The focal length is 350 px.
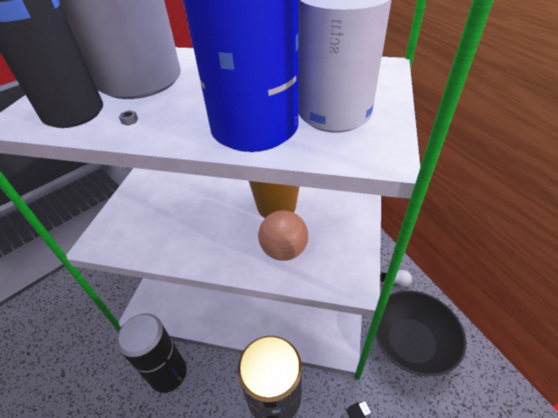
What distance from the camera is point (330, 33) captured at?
0.224 metres

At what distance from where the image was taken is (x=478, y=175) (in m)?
0.790

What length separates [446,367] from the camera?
0.472 metres

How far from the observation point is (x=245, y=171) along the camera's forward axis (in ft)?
0.859

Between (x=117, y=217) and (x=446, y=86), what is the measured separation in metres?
0.422

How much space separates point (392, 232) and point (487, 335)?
15.46 inches

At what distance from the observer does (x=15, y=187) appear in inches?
29.56

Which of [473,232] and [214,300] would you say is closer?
[214,300]

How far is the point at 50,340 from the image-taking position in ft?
1.806

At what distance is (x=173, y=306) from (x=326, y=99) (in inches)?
17.33

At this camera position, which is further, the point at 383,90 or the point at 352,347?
the point at 352,347

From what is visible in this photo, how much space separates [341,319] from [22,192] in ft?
2.343

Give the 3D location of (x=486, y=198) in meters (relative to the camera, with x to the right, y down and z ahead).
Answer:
(0.465, -0.023, 0.793)

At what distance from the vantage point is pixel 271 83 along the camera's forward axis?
8.95 inches

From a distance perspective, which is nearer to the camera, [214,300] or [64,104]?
[64,104]

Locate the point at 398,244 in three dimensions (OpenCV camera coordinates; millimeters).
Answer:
(94, 28, 280)

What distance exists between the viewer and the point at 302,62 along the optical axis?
25.4 centimetres
